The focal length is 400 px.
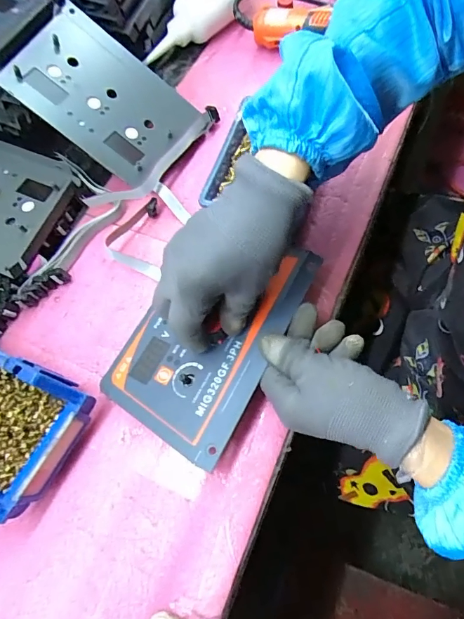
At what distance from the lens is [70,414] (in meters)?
0.327

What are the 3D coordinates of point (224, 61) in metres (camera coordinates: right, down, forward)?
(-0.008, -0.324, 0.522)

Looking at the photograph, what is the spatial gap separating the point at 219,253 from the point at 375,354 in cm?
33.5

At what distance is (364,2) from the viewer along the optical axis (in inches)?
10.55

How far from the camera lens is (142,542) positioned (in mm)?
318

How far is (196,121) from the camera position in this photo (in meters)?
0.463

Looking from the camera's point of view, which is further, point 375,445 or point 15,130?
point 15,130

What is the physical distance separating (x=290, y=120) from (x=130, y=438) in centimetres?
27.5

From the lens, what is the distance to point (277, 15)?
49.5 cm

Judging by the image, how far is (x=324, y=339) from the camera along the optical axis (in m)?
0.321

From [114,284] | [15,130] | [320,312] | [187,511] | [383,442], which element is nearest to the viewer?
[383,442]

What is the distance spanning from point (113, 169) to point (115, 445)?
0.888ft

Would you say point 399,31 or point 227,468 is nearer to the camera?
point 399,31

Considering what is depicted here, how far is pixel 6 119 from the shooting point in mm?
465

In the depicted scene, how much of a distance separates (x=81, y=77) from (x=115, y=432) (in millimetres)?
361

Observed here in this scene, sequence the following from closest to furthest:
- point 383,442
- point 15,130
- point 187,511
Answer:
point 383,442 < point 187,511 < point 15,130

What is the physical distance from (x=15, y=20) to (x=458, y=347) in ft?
1.716

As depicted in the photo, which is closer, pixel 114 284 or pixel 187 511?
pixel 187 511

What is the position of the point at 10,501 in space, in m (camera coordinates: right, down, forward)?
(-0.153, 0.134, 0.310)

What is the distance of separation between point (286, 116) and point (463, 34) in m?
0.157

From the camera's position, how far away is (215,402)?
32.2cm

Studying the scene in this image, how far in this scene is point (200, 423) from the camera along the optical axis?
0.319 meters

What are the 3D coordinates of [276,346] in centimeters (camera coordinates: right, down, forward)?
(3.5, 2.8, 30.9)
